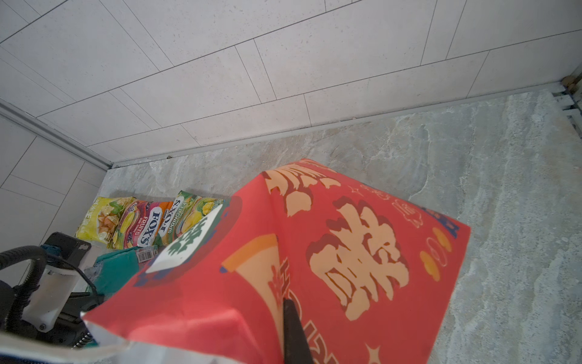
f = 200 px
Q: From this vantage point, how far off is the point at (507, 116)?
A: Approx. 35.4 cm
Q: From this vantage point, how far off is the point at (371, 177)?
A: Approx. 38.9 cm
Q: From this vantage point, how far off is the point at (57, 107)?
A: Approx. 52.5 cm
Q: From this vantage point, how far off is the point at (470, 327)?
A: Approx. 26.3 cm
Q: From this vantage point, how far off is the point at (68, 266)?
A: Approx. 26.2 cm
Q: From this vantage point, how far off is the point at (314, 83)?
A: Approx. 41.1 cm
